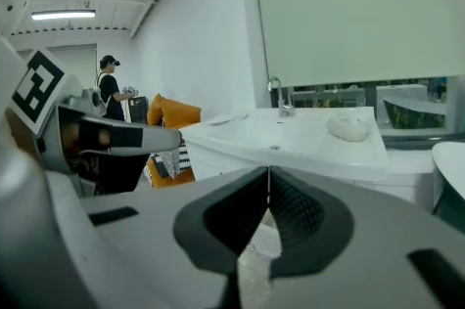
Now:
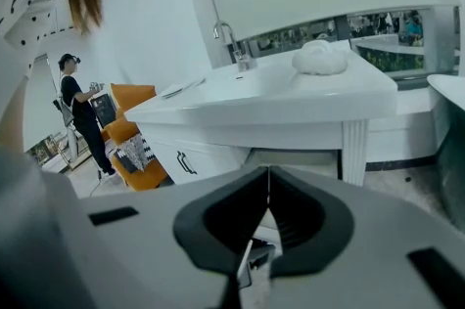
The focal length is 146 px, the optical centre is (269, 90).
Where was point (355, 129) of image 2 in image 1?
[362, 183]
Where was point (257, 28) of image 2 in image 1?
[301, 80]
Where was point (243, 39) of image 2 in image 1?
[287, 87]
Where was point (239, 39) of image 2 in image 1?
[284, 86]
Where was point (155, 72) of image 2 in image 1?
[201, 95]
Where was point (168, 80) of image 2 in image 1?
[215, 105]
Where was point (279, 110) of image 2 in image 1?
[318, 165]
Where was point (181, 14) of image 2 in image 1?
[237, 56]
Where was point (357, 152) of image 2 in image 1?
hidden
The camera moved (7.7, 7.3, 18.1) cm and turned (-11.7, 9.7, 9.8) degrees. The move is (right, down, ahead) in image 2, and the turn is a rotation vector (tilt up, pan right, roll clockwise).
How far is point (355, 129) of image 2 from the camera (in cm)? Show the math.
In image 1: (362, 183)
Lens distortion: too large to triangulate
Estimated depth ≈ 24.3 cm
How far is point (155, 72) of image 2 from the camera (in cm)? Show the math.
In image 1: (201, 95)
Lens distortion: too large to triangulate
Estimated depth ≈ 113.4 cm
